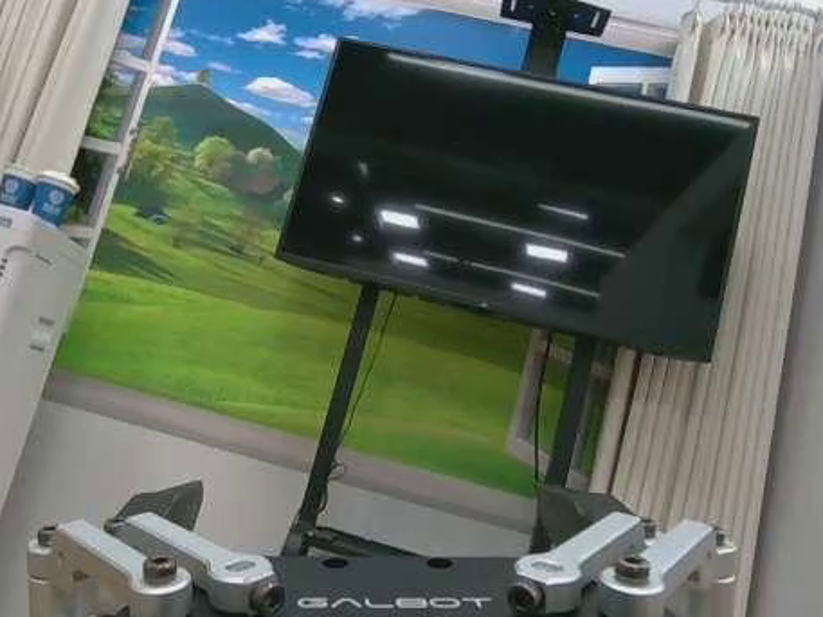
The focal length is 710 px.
The TV appears at a camera distance of 1.5 meters.
Measured across, the TV comes to 0.6 meters.
The true length of the TV, not its pixel size, is 0.9 meters.
